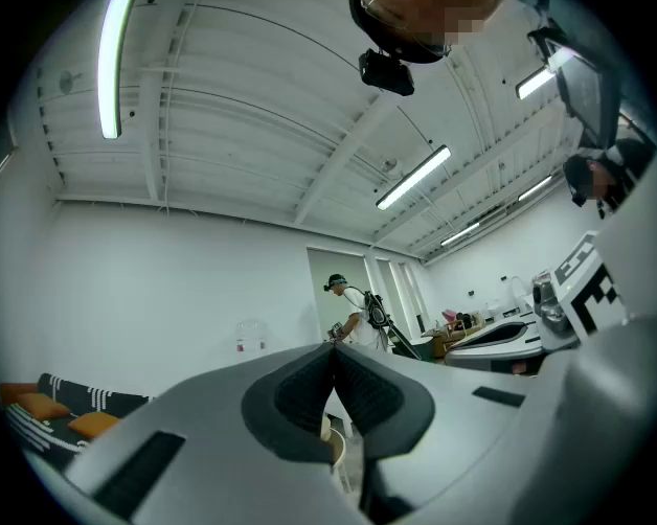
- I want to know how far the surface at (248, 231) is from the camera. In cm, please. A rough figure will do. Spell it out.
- two hundred eight centimetres
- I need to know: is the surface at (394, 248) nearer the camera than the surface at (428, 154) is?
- no
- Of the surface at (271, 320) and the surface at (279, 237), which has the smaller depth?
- the surface at (271, 320)
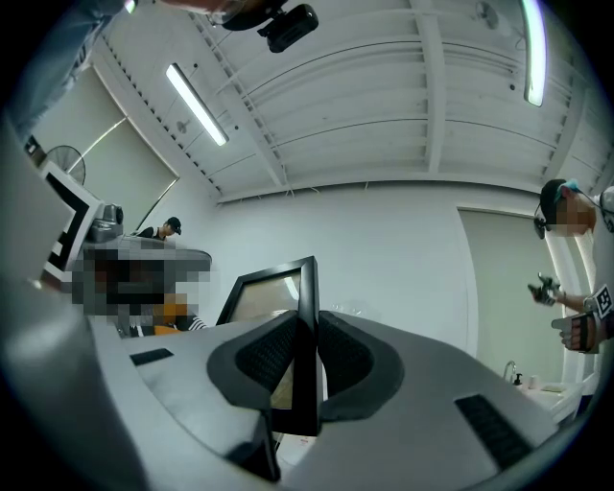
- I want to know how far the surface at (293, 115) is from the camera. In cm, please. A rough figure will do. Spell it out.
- one hundred thirty-two centimetres
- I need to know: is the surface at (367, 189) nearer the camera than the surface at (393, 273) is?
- no
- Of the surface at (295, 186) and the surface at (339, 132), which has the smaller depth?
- the surface at (339, 132)
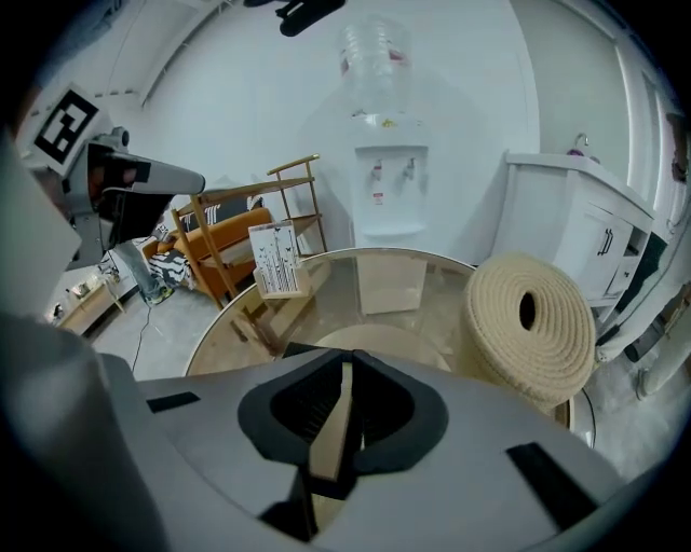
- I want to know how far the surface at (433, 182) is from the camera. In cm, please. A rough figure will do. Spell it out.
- seventy-nine centimetres
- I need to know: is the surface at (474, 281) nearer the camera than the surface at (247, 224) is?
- yes
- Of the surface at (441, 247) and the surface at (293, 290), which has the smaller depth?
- the surface at (293, 290)
